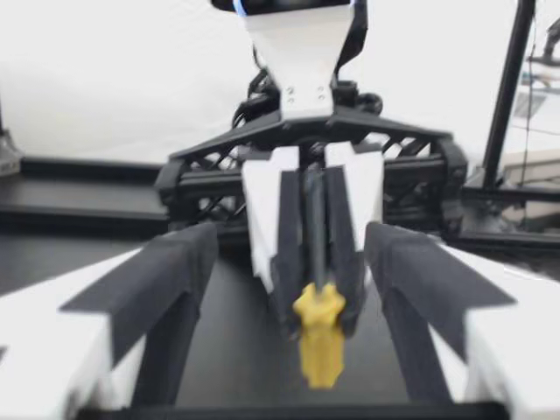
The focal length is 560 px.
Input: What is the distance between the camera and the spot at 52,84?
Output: Maybe 0.826 m.
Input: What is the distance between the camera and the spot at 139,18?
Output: Maybe 0.820 m.
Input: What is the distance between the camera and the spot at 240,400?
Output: Maybe 0.432 m.
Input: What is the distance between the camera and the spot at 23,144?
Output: Maybe 0.846 m.
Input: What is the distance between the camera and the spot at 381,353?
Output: Maybe 0.494 m.
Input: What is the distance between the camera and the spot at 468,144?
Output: Maybe 0.837 m.
